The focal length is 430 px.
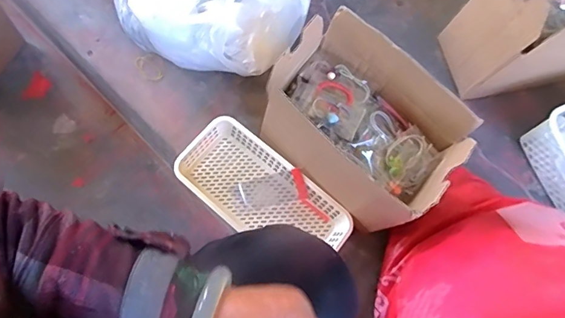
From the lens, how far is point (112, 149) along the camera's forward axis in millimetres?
872

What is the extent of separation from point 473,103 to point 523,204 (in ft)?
0.729

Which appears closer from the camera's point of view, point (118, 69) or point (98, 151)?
point (118, 69)

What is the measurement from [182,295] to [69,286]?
0.084m

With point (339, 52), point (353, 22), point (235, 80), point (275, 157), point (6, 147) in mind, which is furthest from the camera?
point (6, 147)

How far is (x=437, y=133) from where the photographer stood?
60.5 centimetres

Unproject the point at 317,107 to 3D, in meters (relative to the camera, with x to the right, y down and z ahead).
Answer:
(0.045, -0.072, 0.599)

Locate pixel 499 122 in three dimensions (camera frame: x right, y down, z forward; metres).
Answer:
(0.370, -0.066, 0.804)

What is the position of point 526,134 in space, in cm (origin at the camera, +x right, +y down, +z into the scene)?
(39.2, -4.3, 76.6)

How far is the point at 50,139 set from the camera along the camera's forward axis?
0.867 m

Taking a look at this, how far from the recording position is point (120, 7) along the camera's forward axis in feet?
2.363

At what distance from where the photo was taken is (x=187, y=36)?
63.3cm

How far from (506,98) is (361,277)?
41.5 cm

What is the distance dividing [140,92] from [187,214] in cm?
26.6

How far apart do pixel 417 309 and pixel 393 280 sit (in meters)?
0.129

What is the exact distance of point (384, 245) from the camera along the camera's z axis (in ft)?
2.291

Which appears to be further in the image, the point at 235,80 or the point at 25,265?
the point at 235,80

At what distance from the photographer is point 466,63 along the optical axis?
2.499 feet

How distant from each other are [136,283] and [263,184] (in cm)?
39.7

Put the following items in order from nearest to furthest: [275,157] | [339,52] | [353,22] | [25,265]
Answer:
[25,265] < [353,22] < [339,52] < [275,157]

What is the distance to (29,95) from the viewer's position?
2.985ft

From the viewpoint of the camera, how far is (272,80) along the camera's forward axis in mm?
558

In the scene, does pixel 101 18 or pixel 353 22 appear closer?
pixel 353 22
